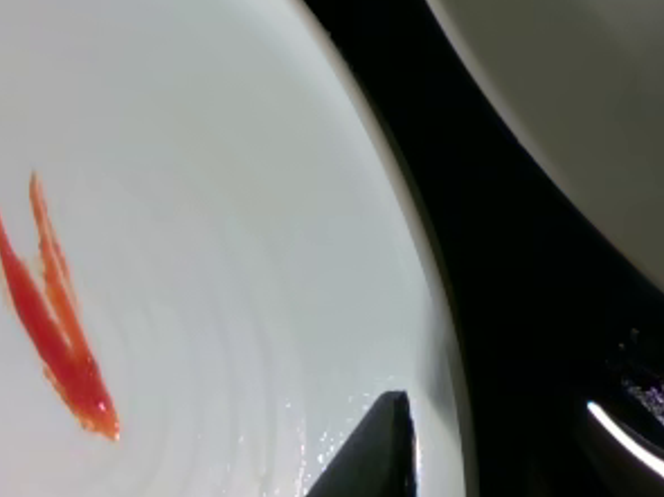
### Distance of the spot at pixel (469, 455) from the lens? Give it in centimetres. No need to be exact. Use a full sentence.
The spot at pixel (469, 455) appears at a camera distance of 10 cm.

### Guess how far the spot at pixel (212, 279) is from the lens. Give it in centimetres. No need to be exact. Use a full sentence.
Looking through the camera, the spot at pixel (212, 279) is about 12 cm away.

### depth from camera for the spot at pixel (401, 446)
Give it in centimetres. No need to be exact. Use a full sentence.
Looking through the camera, the spot at pixel (401, 446) is about 9 cm away.

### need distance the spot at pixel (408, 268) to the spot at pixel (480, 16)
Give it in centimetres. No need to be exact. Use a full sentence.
Measured in 3D, the distance from the spot at pixel (408, 268) to the spot at pixel (480, 16) is 4 cm.

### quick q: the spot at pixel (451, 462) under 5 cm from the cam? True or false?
false

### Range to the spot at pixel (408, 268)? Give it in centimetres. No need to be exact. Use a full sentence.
In camera coordinates, the spot at pixel (408, 268) has a depth of 10 cm.

